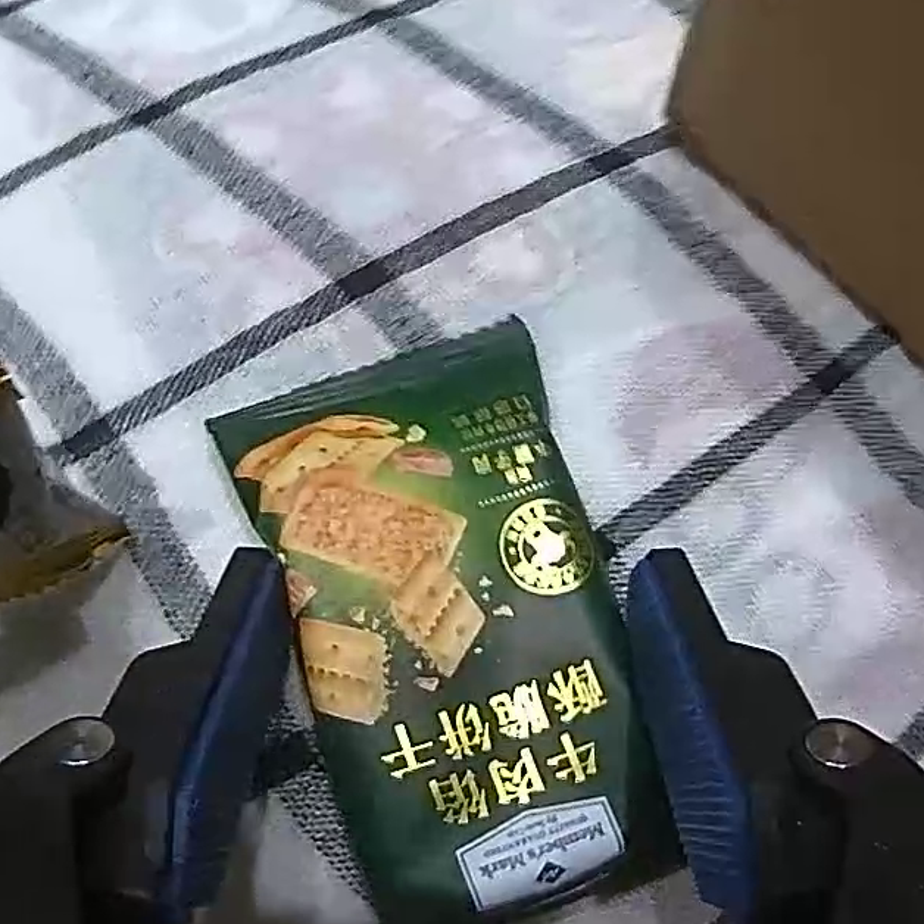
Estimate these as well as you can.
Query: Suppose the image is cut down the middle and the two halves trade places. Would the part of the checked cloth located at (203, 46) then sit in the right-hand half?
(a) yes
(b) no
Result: a
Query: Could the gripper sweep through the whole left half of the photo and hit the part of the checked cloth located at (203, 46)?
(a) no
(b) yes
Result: b
